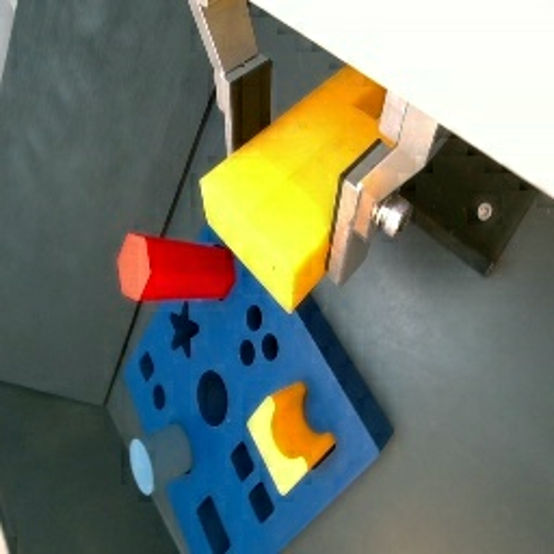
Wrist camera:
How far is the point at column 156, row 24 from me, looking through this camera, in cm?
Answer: 37.6 centimeters or so.
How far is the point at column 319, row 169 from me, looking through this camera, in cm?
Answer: 15.2 centimeters or so.
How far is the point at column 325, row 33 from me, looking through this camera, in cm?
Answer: 8.0 centimeters or so.
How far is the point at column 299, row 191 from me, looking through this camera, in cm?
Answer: 14.5 centimeters or so.
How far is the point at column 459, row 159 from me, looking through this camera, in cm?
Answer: 26.9 centimeters or so.
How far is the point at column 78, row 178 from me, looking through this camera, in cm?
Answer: 41.6 centimeters or so.
